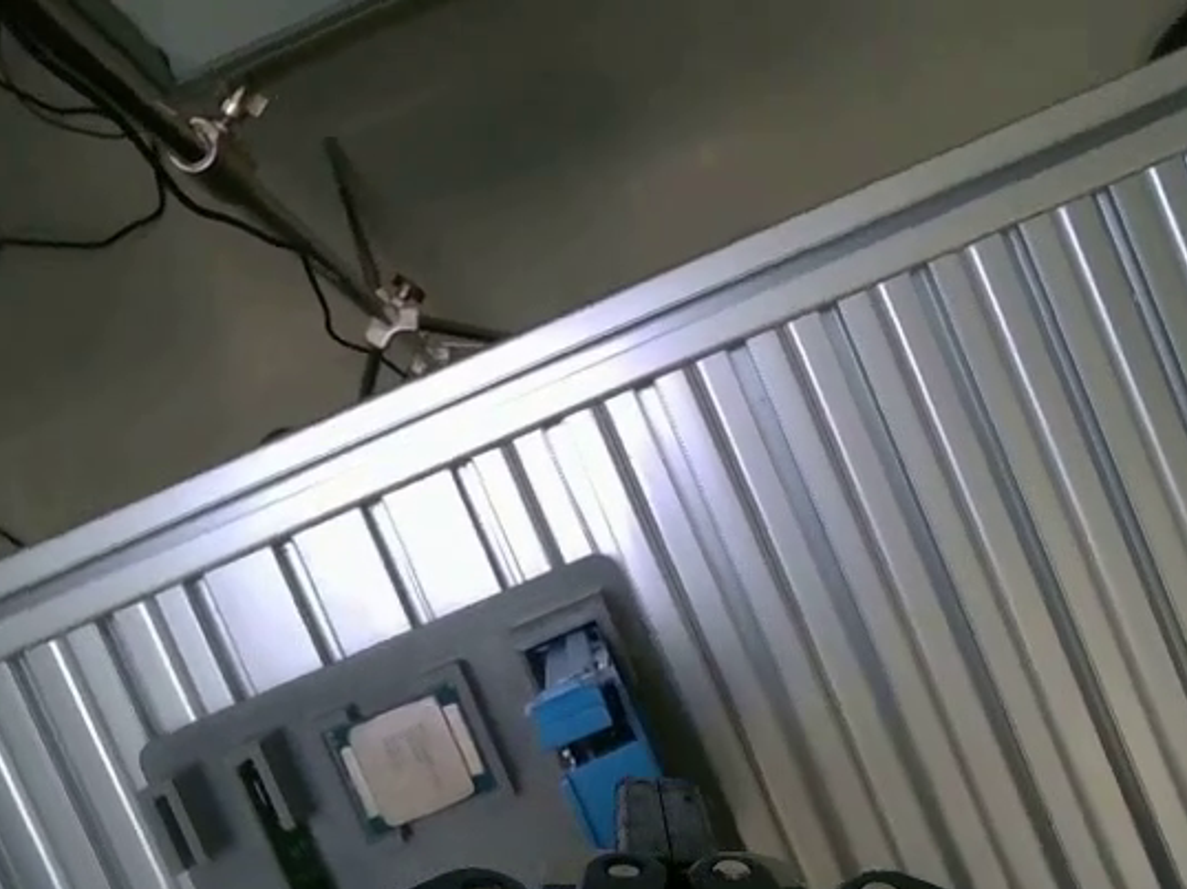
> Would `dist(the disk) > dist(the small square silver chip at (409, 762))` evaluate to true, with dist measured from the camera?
No
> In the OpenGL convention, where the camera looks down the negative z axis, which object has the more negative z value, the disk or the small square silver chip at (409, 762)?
The small square silver chip
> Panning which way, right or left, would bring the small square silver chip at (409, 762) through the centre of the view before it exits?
Left
